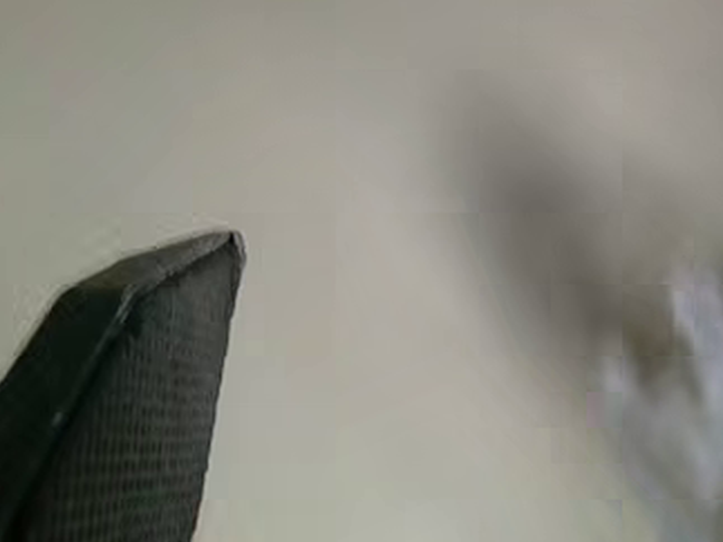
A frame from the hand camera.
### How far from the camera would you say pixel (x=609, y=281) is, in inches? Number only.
6

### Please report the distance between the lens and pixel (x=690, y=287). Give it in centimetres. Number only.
15

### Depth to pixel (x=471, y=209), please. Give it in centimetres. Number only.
17

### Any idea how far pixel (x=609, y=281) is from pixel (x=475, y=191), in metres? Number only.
0.03

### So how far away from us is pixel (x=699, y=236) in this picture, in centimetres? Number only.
15

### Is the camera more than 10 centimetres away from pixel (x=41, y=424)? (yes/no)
no

